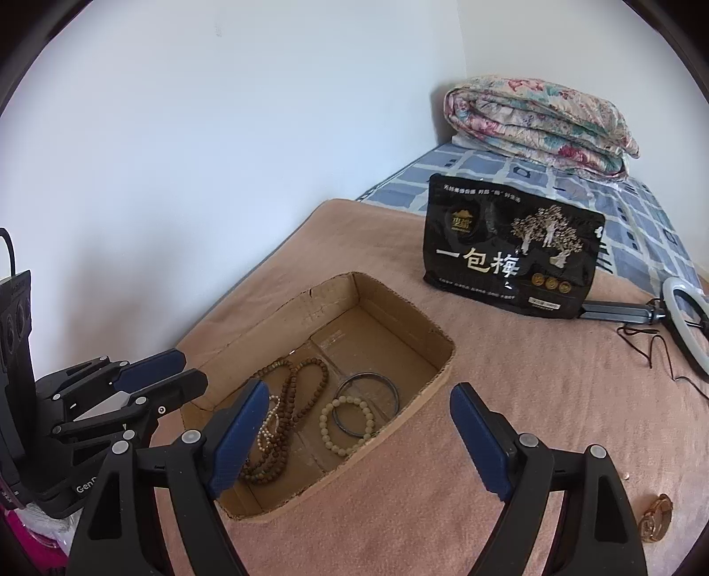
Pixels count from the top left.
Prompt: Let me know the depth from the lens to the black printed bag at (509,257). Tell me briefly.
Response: 30.0 centimetres from the camera.

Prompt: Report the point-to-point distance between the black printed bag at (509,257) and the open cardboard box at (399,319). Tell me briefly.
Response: approx 16.3 centimetres

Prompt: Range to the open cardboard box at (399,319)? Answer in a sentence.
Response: Its depth is about 31.1 centimetres.

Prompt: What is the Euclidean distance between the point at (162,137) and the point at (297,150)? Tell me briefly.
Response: Close to 27.0 centimetres.

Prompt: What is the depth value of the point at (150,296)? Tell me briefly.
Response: Maybe 34.0 centimetres.

